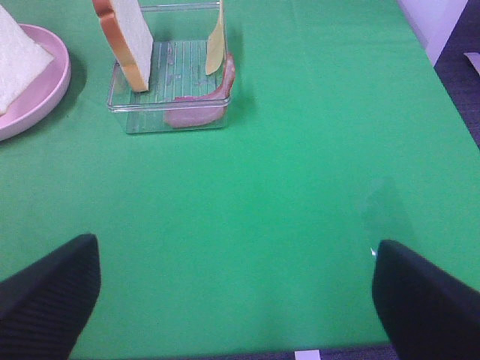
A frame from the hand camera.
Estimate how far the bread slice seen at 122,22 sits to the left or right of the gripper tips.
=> 12.1 centimeters to the left.
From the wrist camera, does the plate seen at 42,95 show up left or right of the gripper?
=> Left.
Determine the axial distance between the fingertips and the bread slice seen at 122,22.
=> About 34.3 centimeters.
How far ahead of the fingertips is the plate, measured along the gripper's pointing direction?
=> About 37.7 centimeters.
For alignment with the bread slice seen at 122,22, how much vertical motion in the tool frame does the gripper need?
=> 7.3 centimeters up.
